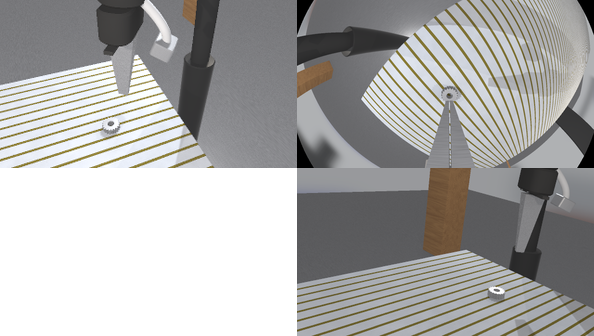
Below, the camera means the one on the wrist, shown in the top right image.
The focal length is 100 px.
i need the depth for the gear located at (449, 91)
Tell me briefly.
It's 0.209 m away.
